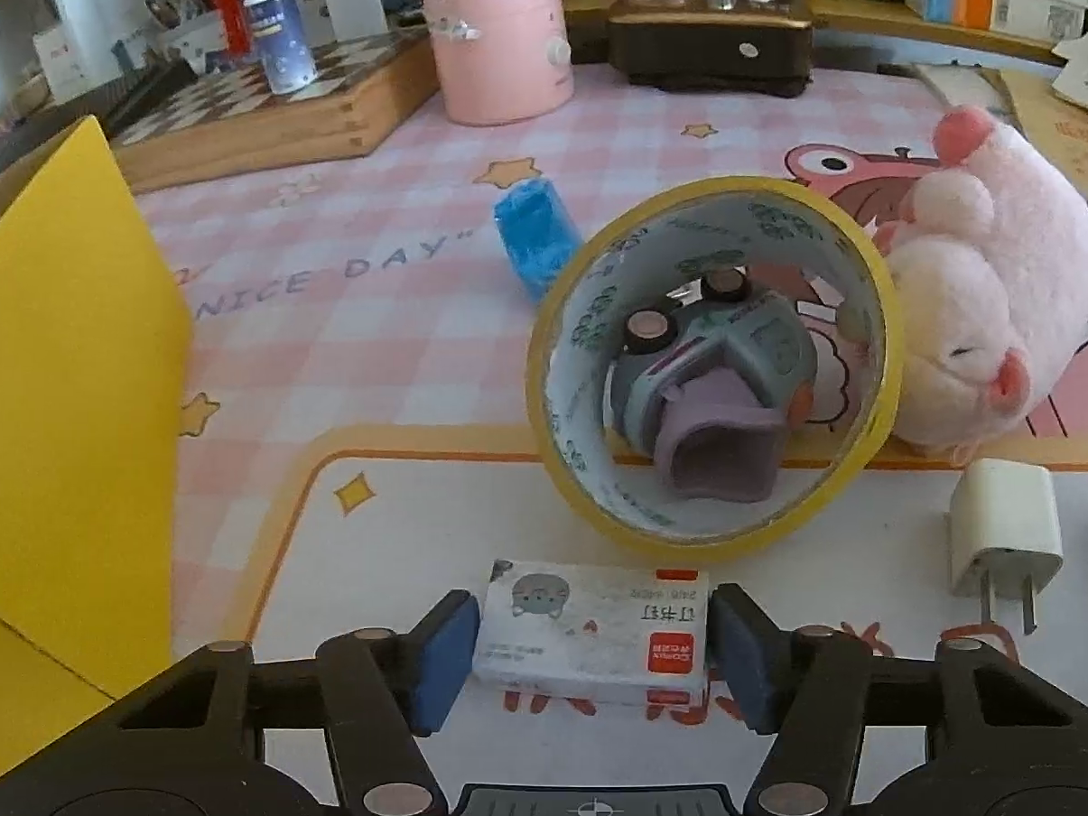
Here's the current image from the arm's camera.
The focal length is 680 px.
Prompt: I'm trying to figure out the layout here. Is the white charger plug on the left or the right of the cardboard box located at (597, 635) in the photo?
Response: Right.

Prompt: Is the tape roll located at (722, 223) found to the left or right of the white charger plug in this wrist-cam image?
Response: Left.

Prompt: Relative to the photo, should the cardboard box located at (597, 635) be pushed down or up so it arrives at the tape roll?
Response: Up.

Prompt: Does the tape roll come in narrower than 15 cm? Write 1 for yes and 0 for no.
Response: 1

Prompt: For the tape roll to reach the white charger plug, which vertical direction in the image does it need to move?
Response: Down.

